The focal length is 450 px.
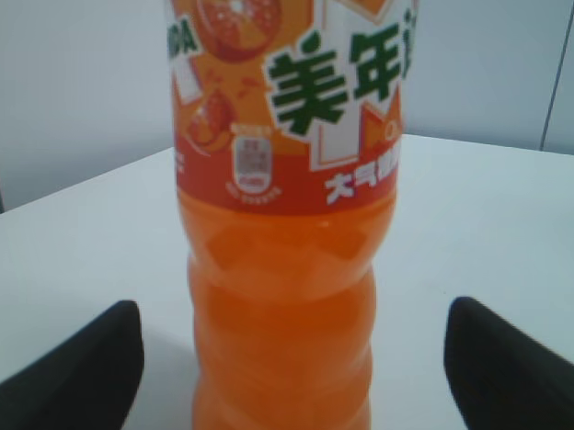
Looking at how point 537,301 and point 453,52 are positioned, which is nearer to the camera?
point 537,301

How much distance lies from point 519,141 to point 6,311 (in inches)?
21.85

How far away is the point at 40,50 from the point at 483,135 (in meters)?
0.507

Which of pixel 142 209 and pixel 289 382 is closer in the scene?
pixel 289 382

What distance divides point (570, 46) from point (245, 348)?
21.21 inches

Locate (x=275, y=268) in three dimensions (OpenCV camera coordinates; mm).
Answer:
(-3, 13, 107)

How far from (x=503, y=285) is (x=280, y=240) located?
0.221 meters

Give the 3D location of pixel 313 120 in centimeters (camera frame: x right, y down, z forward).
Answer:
(0.5, -1.9, 9.2)

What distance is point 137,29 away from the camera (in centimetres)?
50.9

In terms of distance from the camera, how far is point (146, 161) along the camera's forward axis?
0.479 m

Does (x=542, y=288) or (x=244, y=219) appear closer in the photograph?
(x=244, y=219)

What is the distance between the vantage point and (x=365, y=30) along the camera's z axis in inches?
3.47

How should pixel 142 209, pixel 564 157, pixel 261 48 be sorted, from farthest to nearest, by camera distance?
pixel 564 157
pixel 142 209
pixel 261 48

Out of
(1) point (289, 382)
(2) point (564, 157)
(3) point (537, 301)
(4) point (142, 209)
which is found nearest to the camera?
(1) point (289, 382)

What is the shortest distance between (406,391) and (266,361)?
10.4 centimetres

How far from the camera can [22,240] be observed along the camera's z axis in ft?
1.016

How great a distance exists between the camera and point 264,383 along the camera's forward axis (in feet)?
0.401

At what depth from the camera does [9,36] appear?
0.392 metres

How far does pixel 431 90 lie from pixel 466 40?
0.234ft

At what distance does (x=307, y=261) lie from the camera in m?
0.106

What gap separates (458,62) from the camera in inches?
22.01

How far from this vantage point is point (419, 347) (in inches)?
8.83

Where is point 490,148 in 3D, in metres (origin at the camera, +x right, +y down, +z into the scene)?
(0.239, -0.078, 0.533)
